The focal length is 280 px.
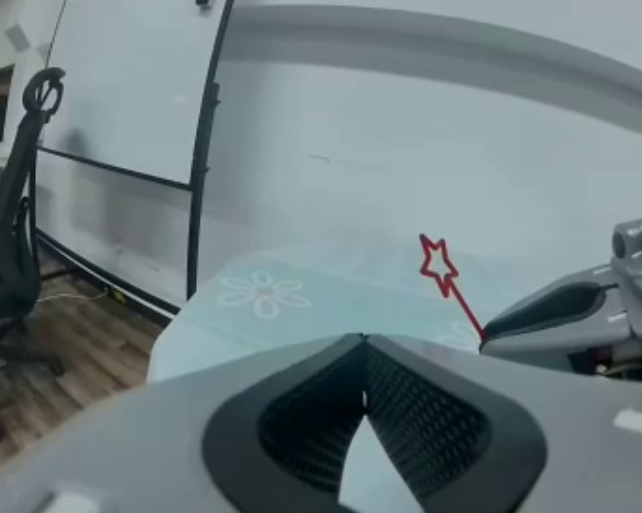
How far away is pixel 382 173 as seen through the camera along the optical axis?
0.949 m

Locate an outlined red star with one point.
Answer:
[438, 264]

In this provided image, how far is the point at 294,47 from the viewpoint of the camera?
916mm

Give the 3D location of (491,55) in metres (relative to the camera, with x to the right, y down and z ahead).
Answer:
(0.580, -0.681, 0.701)

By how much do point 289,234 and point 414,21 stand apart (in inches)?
35.75

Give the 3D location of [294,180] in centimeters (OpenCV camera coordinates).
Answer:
(-10.5, -28.9, 106.4)

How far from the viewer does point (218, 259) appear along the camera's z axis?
1.282 meters

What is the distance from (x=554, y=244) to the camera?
818 millimetres

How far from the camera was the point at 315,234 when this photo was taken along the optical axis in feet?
3.598

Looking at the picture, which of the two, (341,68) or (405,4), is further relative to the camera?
(341,68)

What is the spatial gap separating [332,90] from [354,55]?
0.524ft

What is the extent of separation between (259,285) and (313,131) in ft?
2.285

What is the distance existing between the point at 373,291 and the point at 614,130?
1.062 meters

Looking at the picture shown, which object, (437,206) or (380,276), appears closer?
(380,276)

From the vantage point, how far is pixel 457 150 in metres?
0.842

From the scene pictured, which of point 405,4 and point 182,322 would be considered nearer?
point 182,322

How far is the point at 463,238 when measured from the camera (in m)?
0.922

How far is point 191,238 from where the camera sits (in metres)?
0.894
